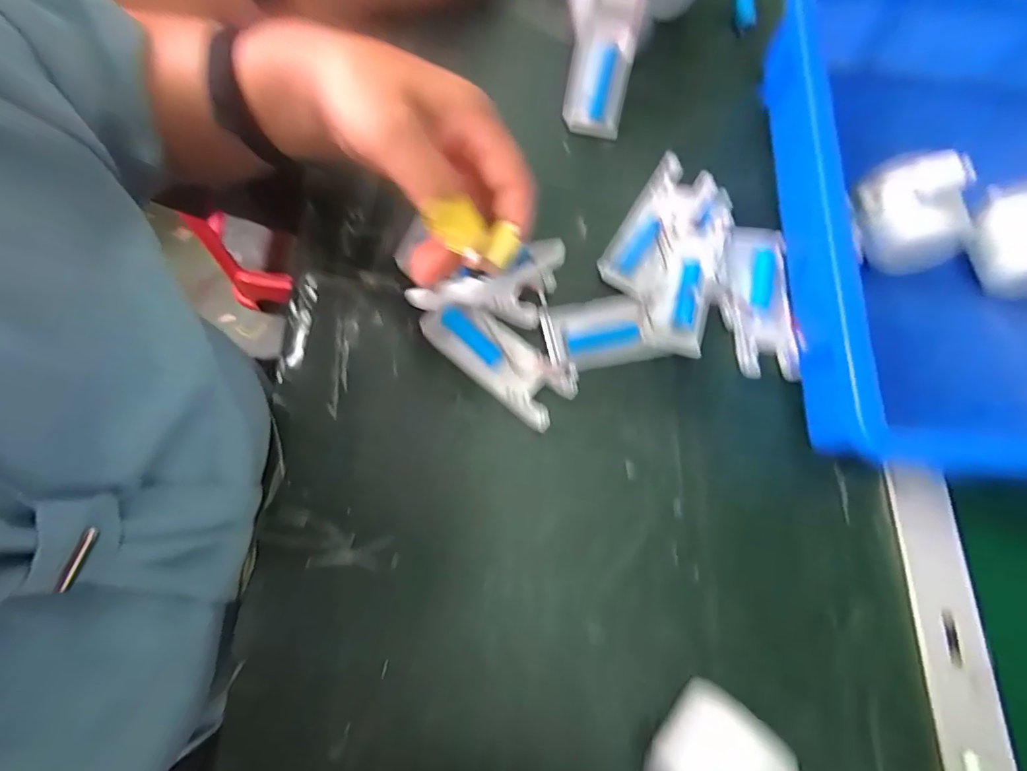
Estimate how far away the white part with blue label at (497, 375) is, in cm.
33.5
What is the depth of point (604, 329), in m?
0.342
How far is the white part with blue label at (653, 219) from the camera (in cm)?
36.3
